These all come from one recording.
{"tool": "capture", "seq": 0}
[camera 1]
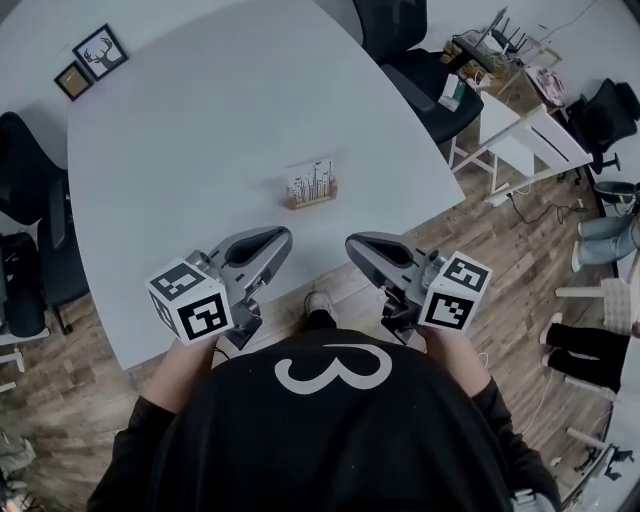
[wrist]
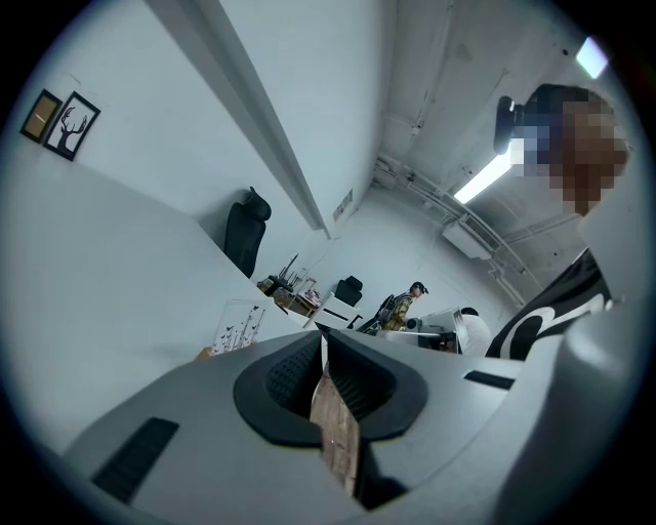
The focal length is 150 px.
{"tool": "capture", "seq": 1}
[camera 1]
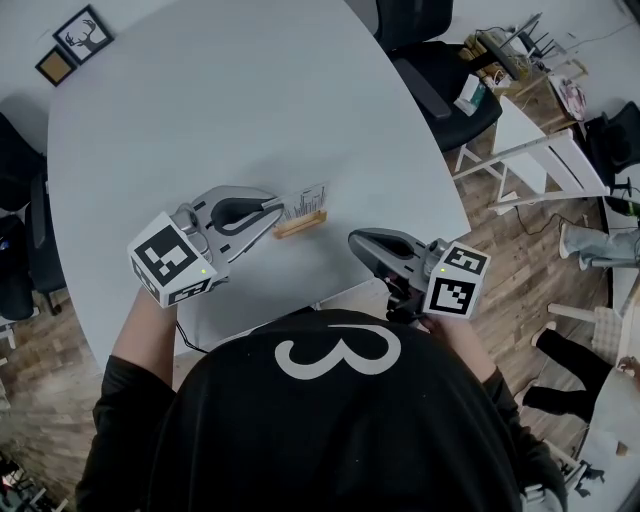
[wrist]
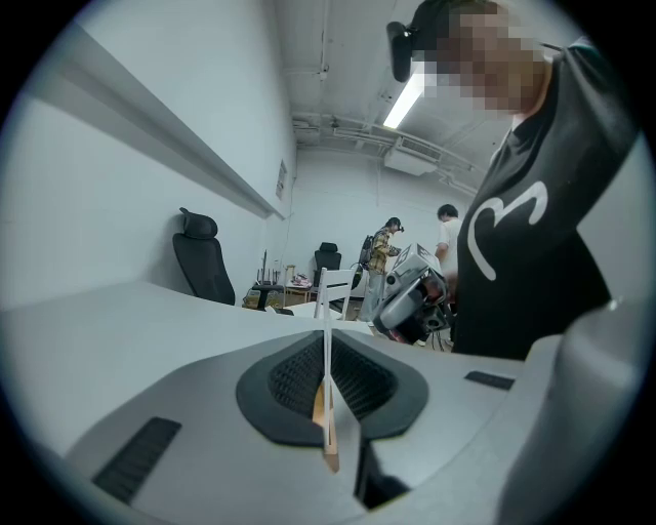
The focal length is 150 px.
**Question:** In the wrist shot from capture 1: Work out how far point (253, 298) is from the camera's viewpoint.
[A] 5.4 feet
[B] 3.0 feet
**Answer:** [A] 5.4 feet

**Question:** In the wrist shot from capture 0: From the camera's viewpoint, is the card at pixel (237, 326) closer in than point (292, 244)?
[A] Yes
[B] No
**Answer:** [A] Yes

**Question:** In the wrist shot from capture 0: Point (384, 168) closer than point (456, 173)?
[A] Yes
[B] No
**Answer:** [B] No

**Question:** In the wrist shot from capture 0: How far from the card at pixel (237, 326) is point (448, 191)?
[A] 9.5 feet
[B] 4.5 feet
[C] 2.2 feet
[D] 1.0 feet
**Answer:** [A] 9.5 feet

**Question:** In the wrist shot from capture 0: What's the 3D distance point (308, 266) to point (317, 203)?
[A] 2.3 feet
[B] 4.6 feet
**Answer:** [B] 4.6 feet

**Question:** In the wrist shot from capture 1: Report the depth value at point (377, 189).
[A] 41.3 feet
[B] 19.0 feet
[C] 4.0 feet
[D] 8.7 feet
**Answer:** [D] 8.7 feet

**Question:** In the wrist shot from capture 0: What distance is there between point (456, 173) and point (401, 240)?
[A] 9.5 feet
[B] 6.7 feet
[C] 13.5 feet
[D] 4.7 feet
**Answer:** [D] 4.7 feet

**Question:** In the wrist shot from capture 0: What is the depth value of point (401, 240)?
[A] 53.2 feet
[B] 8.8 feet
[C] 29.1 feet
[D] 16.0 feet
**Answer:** [B] 8.8 feet

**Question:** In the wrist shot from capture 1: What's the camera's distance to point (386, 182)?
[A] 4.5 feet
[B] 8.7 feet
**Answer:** [B] 8.7 feet

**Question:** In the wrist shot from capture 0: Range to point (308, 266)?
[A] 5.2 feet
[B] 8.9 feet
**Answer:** [B] 8.9 feet

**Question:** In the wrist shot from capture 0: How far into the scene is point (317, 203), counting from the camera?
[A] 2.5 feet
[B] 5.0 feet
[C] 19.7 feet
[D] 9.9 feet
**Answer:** [B] 5.0 feet

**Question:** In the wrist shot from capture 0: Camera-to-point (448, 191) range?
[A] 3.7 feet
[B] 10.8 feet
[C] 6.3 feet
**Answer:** [C] 6.3 feet

